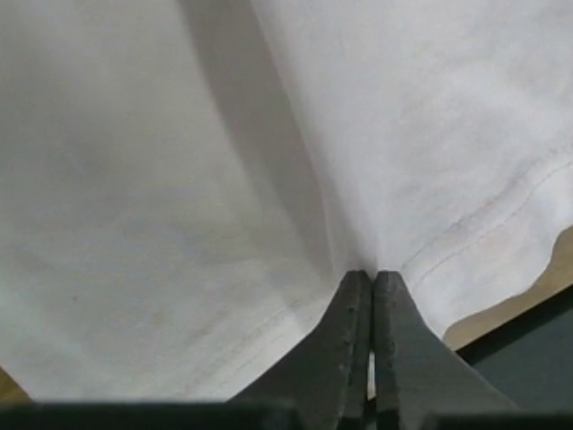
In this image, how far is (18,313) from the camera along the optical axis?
0.549ft

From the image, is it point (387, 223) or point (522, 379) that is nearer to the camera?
point (387, 223)

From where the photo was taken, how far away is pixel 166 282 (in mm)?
173

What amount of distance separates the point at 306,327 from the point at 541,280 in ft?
0.257

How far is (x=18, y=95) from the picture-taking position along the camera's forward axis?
152mm

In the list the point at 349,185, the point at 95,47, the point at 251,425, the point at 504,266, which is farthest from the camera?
the point at 504,266

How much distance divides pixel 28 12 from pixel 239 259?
2.86 inches

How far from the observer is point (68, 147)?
15.8 cm

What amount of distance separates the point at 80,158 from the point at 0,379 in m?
0.059

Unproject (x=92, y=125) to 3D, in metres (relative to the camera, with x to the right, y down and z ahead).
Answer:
(-0.043, -0.020, 0.157)

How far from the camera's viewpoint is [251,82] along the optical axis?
160 millimetres

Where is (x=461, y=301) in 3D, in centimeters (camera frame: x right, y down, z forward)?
(5.2, 2.6, 19.6)

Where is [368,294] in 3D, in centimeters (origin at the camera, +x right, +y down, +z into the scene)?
(1.5, 1.5, 12.5)

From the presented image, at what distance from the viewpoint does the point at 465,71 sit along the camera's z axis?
17.5 cm

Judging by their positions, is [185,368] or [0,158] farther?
[185,368]

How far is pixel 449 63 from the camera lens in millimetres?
174

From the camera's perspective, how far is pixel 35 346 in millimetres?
171

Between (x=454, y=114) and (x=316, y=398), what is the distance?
117 millimetres

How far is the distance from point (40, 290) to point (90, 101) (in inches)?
1.83

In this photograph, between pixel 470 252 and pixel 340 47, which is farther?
pixel 470 252

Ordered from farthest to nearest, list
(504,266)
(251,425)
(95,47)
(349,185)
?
(504,266)
(349,185)
(95,47)
(251,425)

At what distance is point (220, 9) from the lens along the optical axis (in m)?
0.154
